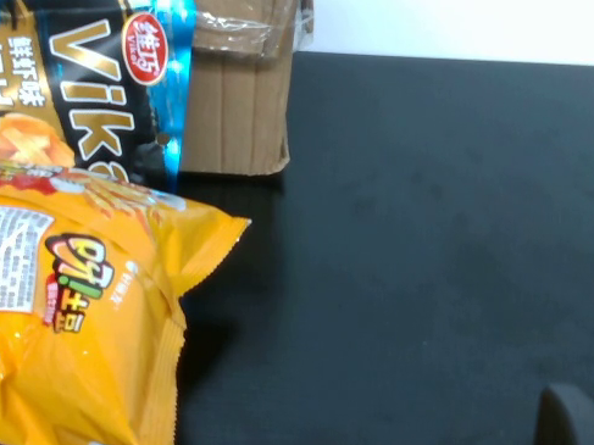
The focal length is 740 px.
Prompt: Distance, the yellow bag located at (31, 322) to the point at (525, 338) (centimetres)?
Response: 26.0

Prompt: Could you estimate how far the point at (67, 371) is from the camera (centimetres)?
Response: 26.5

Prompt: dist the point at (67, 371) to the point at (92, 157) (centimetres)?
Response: 18.4

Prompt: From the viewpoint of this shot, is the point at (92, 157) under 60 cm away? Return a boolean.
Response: true

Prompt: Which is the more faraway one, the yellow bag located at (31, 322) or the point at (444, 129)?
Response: point at (444, 129)

